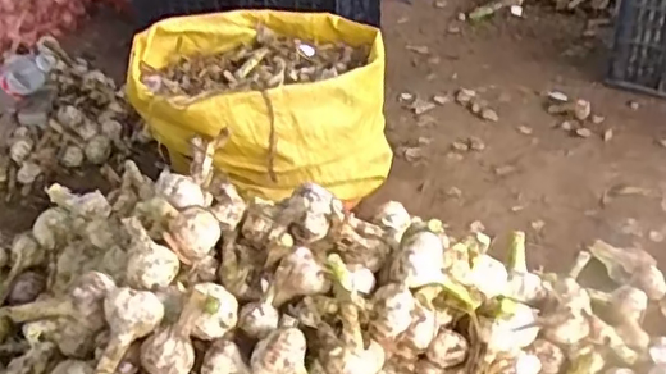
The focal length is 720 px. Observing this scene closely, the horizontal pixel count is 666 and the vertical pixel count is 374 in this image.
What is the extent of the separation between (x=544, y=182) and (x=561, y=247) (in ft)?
0.578

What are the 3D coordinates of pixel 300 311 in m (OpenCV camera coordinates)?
(-0.035, 0.132, 0.757)

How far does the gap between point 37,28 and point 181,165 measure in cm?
92.9

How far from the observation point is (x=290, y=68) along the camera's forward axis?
1.162 meters

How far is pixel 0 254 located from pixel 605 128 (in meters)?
1.039

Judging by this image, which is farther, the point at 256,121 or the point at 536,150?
the point at 536,150

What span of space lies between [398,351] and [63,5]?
4.797ft

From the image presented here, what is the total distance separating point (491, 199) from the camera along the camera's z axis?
1.166 m

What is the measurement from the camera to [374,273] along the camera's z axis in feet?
2.598

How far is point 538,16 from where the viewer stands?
1.813 meters

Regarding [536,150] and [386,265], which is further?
[536,150]

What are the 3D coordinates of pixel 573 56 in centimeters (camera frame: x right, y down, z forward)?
(53.8, -29.2, 163.0)

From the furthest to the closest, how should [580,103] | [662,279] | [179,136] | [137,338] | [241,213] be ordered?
1. [580,103]
2. [179,136]
3. [662,279]
4. [241,213]
5. [137,338]

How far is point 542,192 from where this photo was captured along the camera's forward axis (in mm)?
1165

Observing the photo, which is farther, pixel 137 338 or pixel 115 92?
pixel 115 92

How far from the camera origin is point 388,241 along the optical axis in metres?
0.838

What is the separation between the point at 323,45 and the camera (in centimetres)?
121.3

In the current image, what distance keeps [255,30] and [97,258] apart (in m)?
0.529

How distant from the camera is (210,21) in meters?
1.215

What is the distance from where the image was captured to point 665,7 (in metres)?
1.337

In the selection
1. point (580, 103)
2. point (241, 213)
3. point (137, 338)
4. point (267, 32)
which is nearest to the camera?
point (137, 338)

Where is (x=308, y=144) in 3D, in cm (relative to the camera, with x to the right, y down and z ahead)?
(-3.7, -6.3, 105.0)

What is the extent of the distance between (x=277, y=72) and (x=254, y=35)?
0.379ft
